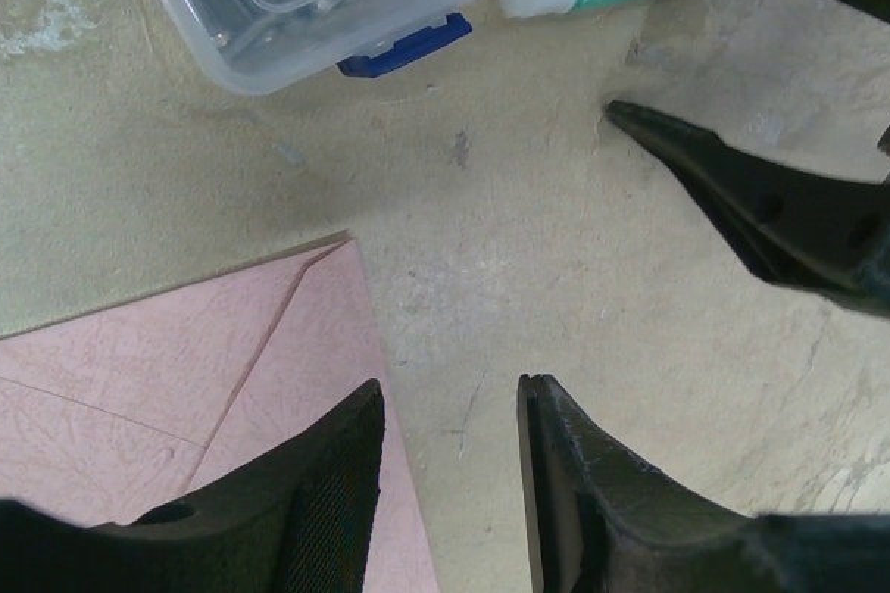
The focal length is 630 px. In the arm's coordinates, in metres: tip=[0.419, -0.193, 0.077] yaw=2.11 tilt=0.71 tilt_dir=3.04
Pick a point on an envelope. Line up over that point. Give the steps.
Envelope: at (106, 408)
Where the gripper would land: (378, 305)
Gap right in the picture ~ -0.078 m
Gap up in the picture ~ -0.019 m
Picture right, in the arm's axes = (cos(yaw), sin(yaw)) = (cos(2.11), sin(2.11)) = (-0.513, 0.858)
Picture up, in the arm's axes = (-sin(yaw), cos(yaw)) = (-0.858, -0.513)
Move = gap right * picture right + gap up * picture up = -0.078 * (-0.513, 0.858) + (-0.019) * (-0.858, -0.513) = (0.056, -0.057) m
New position = tip + move = (0.419, -0.193) + (0.056, -0.057) = (0.475, -0.250) m
Distance to move = sqrt(0.056**2 + (-0.057)**2) = 0.080 m
Lined up to begin with (within 0.02 m)? 0.080 >= 0.02, so no
